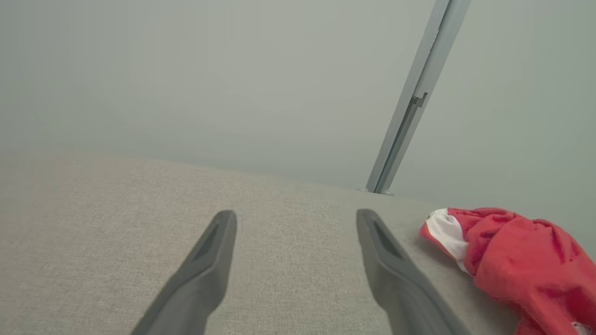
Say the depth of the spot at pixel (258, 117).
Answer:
681mm.
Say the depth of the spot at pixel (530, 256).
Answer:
251mm.
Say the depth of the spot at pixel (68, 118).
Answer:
632mm.
